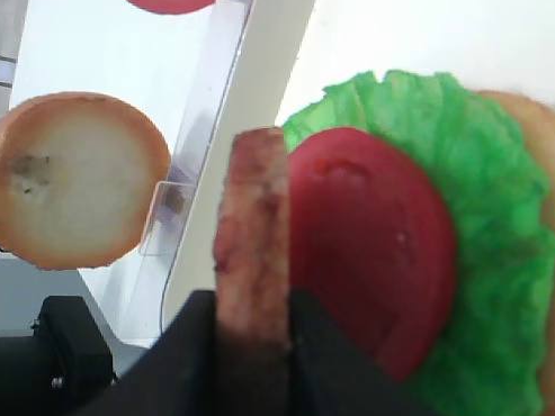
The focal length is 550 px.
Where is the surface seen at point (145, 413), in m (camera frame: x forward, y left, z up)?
(0.070, 0.017, -0.026)

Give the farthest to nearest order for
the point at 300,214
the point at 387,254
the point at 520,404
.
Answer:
the point at 300,214
the point at 387,254
the point at 520,404

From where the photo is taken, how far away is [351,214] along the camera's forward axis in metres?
0.162

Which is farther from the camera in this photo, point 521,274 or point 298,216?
point 298,216

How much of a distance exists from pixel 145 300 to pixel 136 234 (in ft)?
0.187

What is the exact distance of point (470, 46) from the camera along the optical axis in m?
0.172

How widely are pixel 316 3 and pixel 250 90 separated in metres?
0.044

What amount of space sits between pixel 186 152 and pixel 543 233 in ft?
0.687

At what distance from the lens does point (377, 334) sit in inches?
5.95

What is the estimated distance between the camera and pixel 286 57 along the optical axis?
235mm

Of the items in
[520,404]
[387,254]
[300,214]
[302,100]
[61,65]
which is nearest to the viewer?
[520,404]

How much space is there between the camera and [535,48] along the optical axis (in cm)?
15.6

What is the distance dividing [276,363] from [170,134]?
0.243 meters

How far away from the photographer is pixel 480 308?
0.138 m

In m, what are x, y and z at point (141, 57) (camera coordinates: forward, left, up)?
(0.363, 0.091, 0.100)

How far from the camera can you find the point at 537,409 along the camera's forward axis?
126 mm

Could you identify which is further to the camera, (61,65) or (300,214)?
(61,65)

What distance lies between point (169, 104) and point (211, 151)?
10.0cm

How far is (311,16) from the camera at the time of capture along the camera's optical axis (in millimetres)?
232

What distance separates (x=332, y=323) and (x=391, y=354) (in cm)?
5.4

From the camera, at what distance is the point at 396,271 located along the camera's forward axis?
0.485 feet

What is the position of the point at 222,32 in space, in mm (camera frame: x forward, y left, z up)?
(279, 28, 89)

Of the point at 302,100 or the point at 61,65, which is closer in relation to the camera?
the point at 302,100
